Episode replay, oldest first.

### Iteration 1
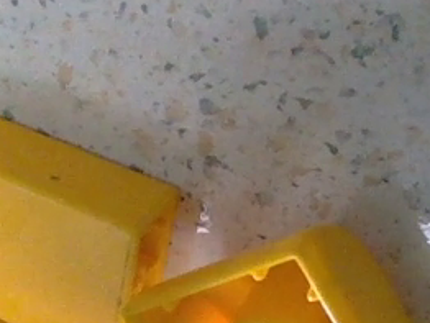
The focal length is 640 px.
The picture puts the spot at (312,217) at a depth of 4 inches.
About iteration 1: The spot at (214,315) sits 4 inches from the camera.
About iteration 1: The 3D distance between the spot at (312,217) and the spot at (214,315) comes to 1 inch.

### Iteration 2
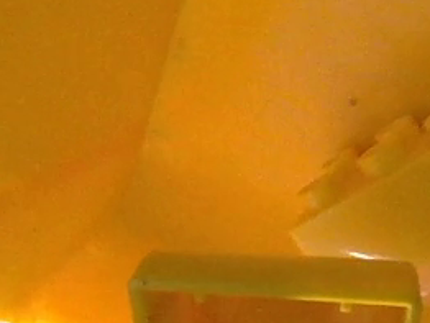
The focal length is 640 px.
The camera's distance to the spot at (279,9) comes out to 6 inches.
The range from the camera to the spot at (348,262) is 3 inches.

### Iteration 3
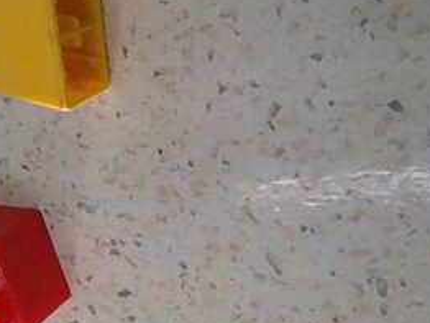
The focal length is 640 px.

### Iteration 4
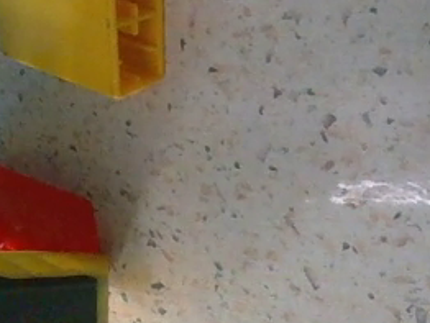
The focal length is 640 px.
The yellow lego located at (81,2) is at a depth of 5 inches.

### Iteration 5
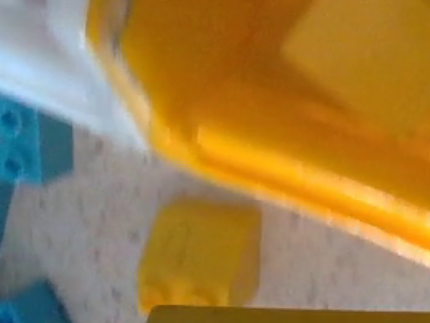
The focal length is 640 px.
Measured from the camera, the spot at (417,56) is 6 inches away.

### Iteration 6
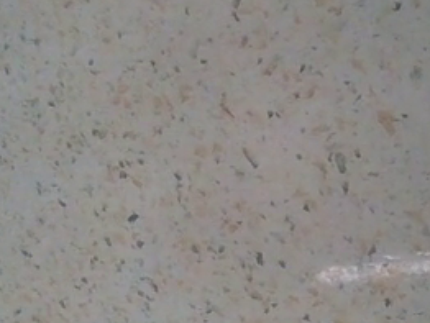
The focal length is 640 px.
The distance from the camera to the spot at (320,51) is 6 inches.
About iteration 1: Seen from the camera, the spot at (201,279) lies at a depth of 4 inches.
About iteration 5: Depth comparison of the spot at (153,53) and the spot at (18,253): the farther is the spot at (18,253).
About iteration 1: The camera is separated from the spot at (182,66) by 4 inches.
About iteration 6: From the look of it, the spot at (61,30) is 8 inches from the camera.
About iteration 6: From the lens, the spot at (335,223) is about 6 inches away.
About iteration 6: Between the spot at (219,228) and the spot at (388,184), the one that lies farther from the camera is the spot at (219,228).
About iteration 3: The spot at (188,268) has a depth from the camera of 7 inches.
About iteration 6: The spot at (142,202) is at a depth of 8 inches.
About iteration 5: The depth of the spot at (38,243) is 10 inches.
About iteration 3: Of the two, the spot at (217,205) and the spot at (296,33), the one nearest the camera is the spot at (296,33).
